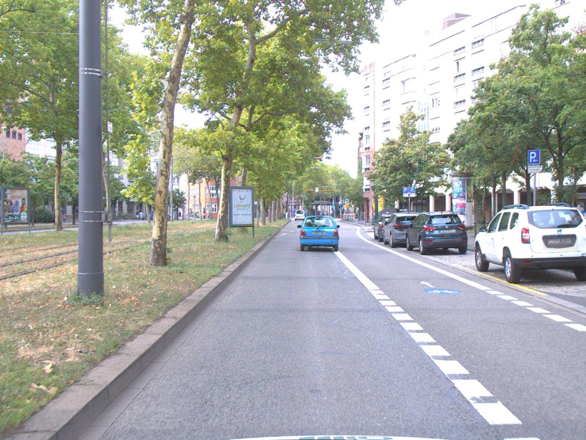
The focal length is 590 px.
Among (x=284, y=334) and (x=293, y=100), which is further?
(x=293, y=100)

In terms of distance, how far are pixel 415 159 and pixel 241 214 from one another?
22469 millimetres

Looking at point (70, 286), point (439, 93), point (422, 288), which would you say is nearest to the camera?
point (70, 286)

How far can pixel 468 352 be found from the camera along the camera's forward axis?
21.2 feet

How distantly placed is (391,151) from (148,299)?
40.7 meters

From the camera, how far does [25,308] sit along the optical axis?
8.26m

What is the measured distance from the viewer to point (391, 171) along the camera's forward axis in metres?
48.2

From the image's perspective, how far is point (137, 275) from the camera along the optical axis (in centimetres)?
1216

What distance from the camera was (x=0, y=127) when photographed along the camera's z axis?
3478cm

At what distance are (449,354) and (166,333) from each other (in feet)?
10.5

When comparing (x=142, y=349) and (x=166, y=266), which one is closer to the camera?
(x=142, y=349)

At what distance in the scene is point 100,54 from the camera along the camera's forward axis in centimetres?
902

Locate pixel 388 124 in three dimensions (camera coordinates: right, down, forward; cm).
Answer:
(1260, -1197, 7727)

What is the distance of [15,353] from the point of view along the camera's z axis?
17.7ft

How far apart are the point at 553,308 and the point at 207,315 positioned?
5.48 m

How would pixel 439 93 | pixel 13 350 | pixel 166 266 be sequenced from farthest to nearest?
pixel 439 93 → pixel 166 266 → pixel 13 350

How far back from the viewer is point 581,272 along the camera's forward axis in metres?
13.0

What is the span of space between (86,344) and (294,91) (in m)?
28.4

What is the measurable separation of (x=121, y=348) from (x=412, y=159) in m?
41.9

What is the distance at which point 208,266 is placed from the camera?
45.4 feet

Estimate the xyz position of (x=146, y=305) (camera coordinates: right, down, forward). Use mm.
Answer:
(-2038, 1133, 8308)

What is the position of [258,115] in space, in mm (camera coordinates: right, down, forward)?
(-2137, -6266, 37234)

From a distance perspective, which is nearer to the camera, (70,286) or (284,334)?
(284,334)
